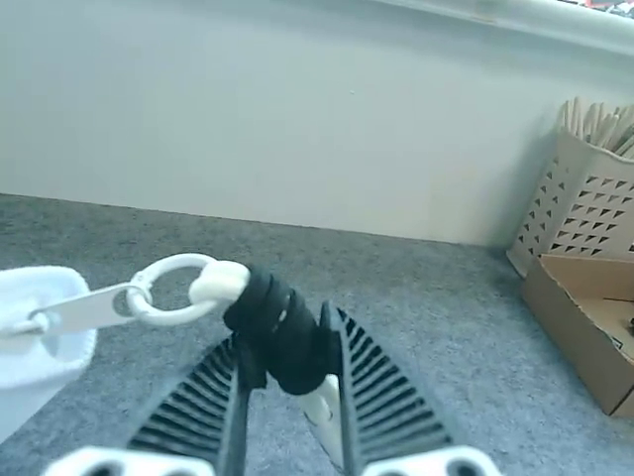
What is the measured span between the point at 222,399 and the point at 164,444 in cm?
1.5

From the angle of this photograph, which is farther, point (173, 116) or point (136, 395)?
point (173, 116)

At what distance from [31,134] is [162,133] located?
12.2cm

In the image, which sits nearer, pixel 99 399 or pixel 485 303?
pixel 99 399

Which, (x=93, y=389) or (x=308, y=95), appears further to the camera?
(x=308, y=95)

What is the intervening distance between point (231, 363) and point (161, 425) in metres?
0.022

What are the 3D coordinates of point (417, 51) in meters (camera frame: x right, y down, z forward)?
(0.086, -0.180, 0.432)

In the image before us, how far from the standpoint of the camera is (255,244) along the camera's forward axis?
472 mm

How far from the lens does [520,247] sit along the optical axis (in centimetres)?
52.0

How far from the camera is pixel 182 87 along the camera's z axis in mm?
418

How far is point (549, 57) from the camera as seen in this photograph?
45.2 centimetres

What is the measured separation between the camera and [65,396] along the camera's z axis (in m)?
0.287

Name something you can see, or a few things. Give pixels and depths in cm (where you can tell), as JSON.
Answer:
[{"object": "cardboard box", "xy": [584, 308]}, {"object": "white perforated basket", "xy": [584, 198], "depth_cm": 46.0}]

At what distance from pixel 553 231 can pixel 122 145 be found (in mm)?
450

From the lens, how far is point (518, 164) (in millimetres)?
517

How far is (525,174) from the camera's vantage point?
0.525m

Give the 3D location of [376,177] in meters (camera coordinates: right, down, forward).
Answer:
(0.055, -0.069, 0.504)

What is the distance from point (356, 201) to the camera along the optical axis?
516 millimetres
